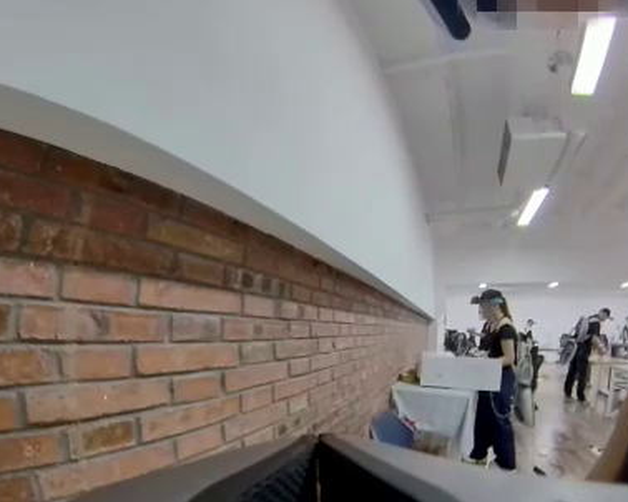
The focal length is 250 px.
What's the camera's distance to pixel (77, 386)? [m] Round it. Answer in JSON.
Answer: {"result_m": 0.24}
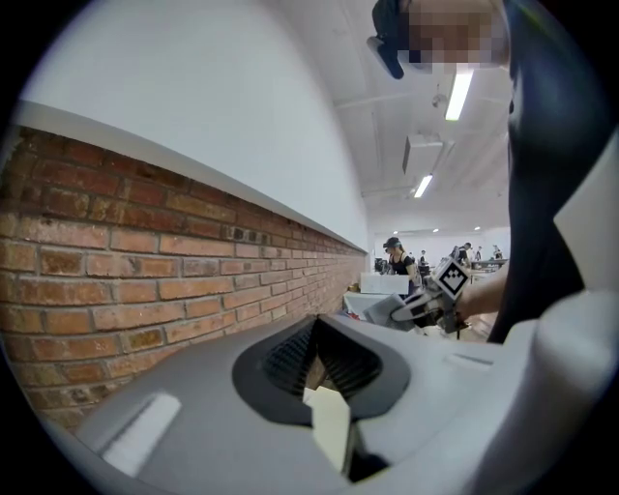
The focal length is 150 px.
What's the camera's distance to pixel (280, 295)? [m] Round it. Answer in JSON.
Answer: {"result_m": 0.69}
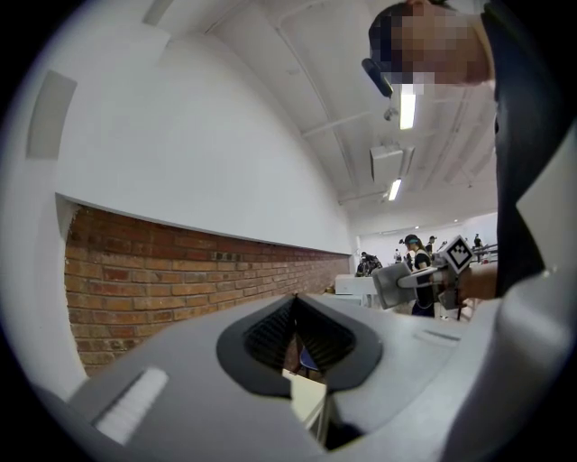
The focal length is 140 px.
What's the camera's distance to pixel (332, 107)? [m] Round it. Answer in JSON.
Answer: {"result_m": 1.39}
